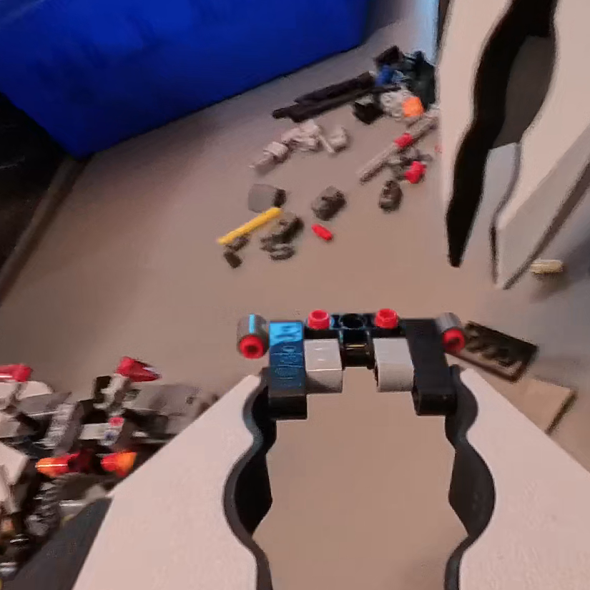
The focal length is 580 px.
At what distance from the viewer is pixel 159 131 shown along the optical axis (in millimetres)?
508

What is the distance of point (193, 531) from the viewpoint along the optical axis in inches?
3.20

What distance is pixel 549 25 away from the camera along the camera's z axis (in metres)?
0.20

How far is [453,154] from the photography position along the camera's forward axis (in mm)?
208

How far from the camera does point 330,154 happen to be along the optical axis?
0.37 metres

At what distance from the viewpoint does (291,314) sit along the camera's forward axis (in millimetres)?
291

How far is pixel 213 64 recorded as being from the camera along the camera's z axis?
463mm
